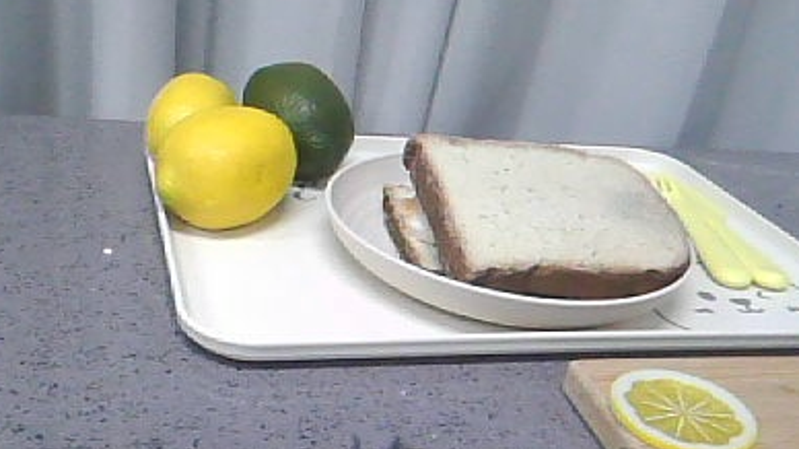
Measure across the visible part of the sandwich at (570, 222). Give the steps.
Real size ≈ 15.7 cm
Endpoints: (384, 207), (684, 232)
Size in pixels = √((684 − 384)² + (232 − 207)²) = 301 px
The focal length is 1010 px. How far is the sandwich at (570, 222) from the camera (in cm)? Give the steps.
Depth = focal length × real size ÷ size in pixels = 1010 × 15.7 ÷ 301 = 52.7 cm
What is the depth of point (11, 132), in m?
0.631
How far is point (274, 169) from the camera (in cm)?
52.9
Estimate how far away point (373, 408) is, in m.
0.414
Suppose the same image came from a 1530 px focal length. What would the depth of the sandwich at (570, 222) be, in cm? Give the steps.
Depth = focal length × real size ÷ size in pixels = 1530 × 15.7 ÷ 301 = 79.8 cm
